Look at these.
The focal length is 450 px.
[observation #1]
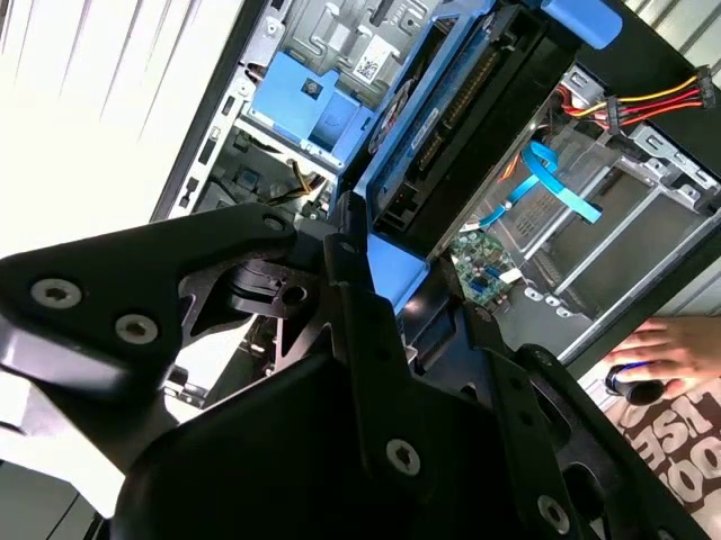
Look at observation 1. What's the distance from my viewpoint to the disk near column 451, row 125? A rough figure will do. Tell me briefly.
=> About 131 mm.
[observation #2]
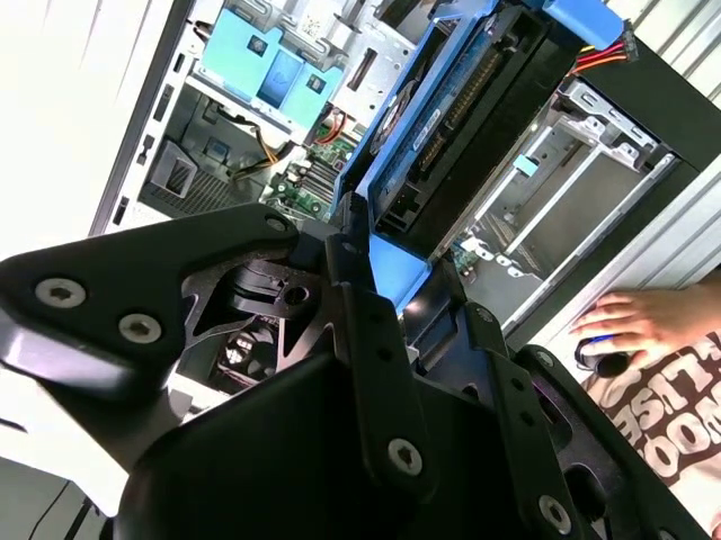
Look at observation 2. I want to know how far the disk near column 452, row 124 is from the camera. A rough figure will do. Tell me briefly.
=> Depth: 133 mm.
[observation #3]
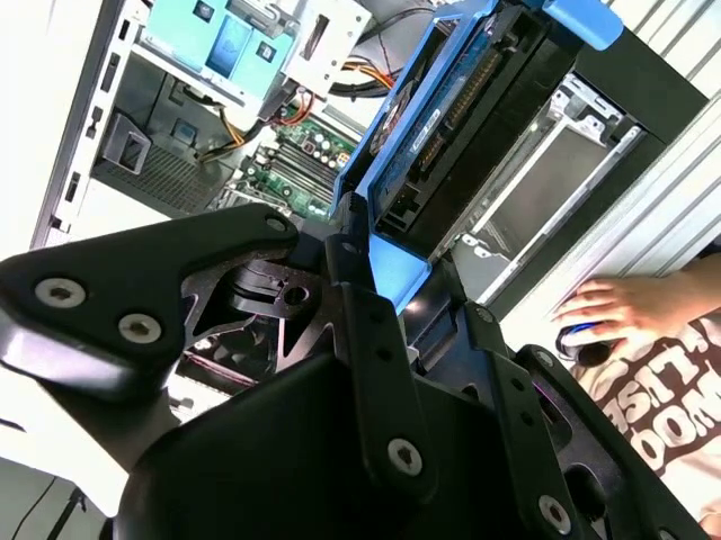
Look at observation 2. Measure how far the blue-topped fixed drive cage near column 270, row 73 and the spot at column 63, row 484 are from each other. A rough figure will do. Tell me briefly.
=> About 1476 mm.
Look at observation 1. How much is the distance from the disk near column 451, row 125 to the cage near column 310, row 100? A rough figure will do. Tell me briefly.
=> Straight line: 161 mm.
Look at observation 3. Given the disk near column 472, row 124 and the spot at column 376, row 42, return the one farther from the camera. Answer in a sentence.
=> The spot at column 376, row 42 is deeper.
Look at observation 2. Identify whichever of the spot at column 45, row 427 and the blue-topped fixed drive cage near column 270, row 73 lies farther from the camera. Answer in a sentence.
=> The blue-topped fixed drive cage near column 270, row 73 is the more distant one.
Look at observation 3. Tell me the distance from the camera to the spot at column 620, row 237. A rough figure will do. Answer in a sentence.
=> It's roughly 533 mm from the lens.
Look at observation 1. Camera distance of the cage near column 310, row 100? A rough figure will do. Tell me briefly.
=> Approximately 269 mm.
